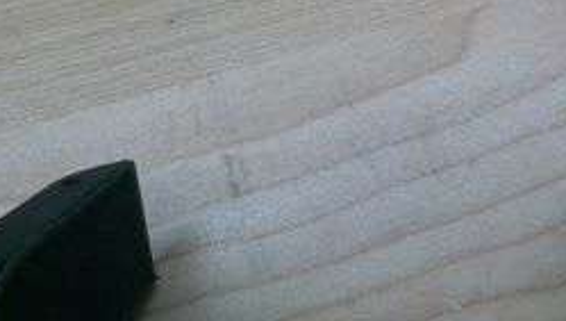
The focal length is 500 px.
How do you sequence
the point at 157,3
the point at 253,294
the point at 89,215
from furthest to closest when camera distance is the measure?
the point at 157,3 → the point at 253,294 → the point at 89,215

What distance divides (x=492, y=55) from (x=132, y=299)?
0.10 metres

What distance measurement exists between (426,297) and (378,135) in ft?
0.14

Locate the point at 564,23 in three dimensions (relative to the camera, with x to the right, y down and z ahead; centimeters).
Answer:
(7.7, -3.8, 12.8)

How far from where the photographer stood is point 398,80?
0.418 ft

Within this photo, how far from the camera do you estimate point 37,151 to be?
13.2 centimetres

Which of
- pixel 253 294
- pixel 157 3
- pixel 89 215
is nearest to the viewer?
pixel 89 215

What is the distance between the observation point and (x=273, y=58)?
0.13 meters

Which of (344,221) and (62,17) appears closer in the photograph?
(344,221)

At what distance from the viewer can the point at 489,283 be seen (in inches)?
4.23

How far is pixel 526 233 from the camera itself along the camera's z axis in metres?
0.11

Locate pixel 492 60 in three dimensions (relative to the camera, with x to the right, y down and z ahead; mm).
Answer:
(56, -27, 127)

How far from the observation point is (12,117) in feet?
0.45

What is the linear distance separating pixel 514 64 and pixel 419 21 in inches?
1.11

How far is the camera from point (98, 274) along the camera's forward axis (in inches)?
3.09

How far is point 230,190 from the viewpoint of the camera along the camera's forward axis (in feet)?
0.40

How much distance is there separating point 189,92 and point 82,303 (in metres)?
0.07

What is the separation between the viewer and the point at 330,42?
134mm

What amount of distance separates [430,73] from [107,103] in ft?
0.27

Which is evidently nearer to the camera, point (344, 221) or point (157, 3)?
point (344, 221)

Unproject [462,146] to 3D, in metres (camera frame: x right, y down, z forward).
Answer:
(0.045, -0.004, 0.119)
